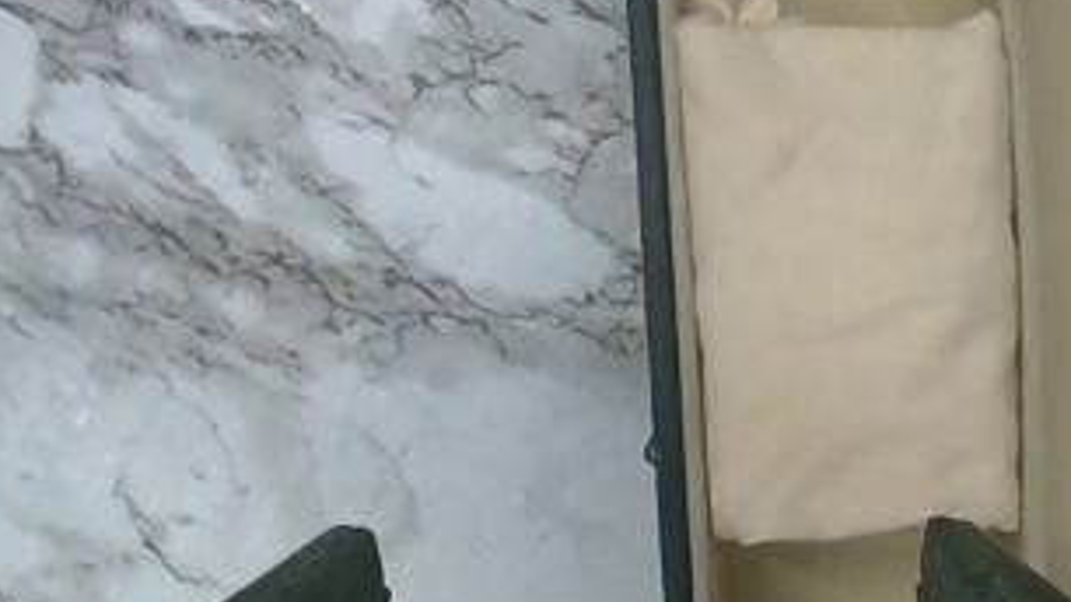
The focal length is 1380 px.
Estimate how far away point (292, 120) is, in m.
0.31
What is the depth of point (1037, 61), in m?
0.28
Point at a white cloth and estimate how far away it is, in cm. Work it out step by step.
Position in the image: (845, 148)
Opposite edges: (839, 31), (873, 530)
Size in the image = √((873 − 839)² + (530 − 31)²) = 500 px
True size ≈ 8.9 cm
Distance from the camera = focal length × true size ÷ size in the image = 1380 × 8.9 ÷ 500 = 24.6 cm
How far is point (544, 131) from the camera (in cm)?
30.1
